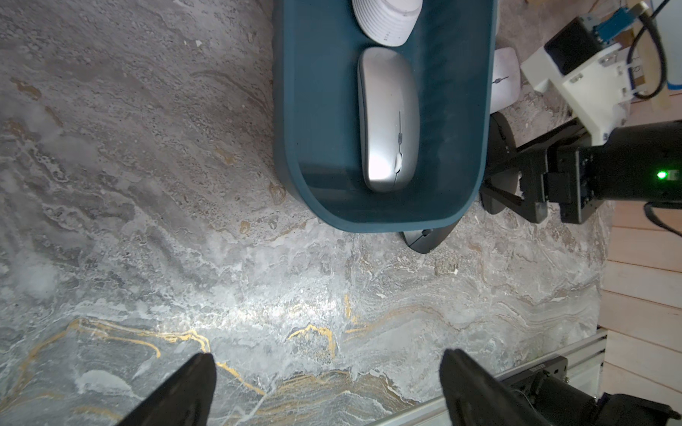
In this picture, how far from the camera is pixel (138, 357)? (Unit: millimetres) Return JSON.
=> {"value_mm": 152}
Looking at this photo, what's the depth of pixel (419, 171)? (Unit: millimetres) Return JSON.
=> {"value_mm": 233}
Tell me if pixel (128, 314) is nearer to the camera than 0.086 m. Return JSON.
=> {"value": false}
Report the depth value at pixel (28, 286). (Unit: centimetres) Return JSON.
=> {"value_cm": 12.5}
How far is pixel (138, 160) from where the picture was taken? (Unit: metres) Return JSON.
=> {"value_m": 0.144}
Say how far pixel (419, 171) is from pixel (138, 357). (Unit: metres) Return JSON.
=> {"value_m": 0.245}
